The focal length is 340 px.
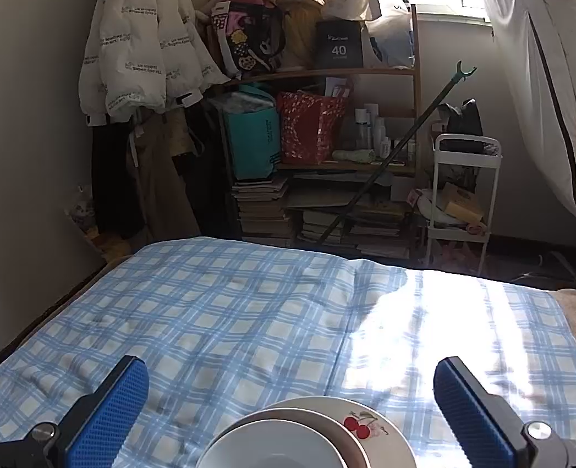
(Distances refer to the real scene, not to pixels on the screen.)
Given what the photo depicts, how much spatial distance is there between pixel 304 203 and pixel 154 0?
88.8 cm

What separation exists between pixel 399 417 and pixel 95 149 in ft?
4.047

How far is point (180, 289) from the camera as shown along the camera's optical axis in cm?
54.6

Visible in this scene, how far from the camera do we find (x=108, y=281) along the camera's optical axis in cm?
62.0

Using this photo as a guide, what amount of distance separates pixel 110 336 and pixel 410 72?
100.8 cm

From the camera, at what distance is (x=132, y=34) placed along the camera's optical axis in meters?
0.784

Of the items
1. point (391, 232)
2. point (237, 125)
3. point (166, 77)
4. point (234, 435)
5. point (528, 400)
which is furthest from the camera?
point (391, 232)

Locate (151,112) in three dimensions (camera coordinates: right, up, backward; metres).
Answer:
(-0.500, 0.454, -1.121)

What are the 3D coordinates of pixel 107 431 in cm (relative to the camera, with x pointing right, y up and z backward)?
(-5.1, -5.4, -7.3)

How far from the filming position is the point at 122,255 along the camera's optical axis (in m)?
1.232

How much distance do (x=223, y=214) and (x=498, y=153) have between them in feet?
3.333

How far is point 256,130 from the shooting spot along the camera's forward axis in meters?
1.086

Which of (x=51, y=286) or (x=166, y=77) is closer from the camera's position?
(x=166, y=77)

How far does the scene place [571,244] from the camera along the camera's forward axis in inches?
44.26

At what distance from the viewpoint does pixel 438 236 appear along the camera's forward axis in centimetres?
92.2

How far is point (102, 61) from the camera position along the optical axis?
0.774m

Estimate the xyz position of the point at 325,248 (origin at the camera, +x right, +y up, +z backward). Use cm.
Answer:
(14.1, -5.5, -126.0)

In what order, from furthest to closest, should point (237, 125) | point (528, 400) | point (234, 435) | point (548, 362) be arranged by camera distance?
1. point (237, 125)
2. point (548, 362)
3. point (528, 400)
4. point (234, 435)

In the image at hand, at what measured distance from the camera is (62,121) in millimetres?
1085

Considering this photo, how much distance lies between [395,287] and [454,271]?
680mm

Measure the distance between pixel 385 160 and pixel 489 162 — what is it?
0.333 metres

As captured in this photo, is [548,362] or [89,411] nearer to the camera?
[89,411]
